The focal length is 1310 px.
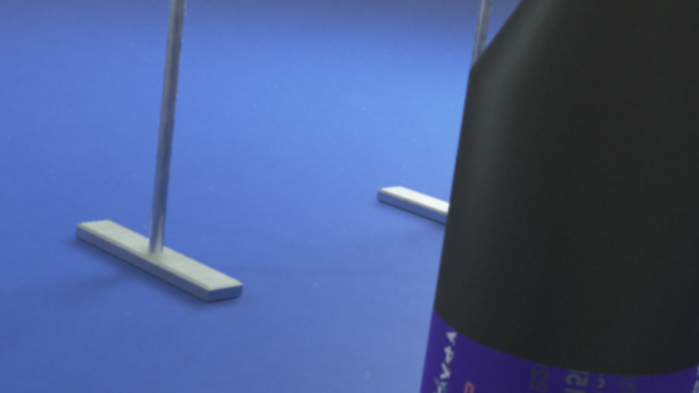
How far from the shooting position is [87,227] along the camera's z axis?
969 mm

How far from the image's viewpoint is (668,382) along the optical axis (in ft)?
1.309

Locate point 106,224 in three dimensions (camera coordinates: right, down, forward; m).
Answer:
(-0.184, 0.021, 0.983)

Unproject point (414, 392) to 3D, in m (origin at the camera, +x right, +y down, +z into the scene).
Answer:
(0.038, 0.115, 0.770)

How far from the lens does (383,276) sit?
98.4 cm

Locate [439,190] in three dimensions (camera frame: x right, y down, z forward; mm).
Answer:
(88, -6, 1285)

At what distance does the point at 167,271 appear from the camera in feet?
2.954

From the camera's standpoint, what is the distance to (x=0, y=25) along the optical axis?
1994 mm

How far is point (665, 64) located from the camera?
376mm

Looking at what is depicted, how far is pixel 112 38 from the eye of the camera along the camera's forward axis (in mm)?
2007

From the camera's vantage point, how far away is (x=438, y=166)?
1392 millimetres

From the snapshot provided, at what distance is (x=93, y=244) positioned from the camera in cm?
96.2
